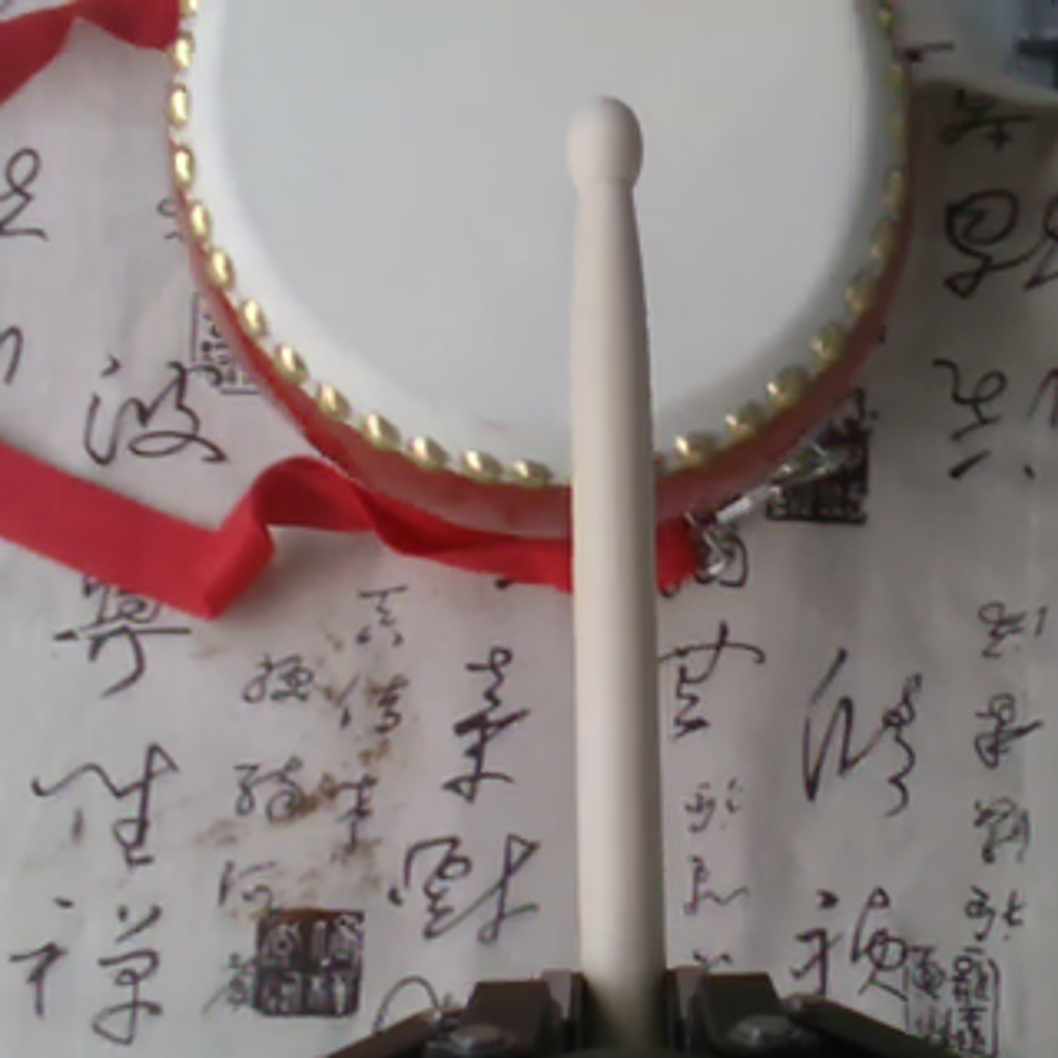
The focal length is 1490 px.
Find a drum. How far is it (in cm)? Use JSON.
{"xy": [369, 114], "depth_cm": 32.2}
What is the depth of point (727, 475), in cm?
34.4
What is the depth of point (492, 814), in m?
0.433
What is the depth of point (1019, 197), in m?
0.442
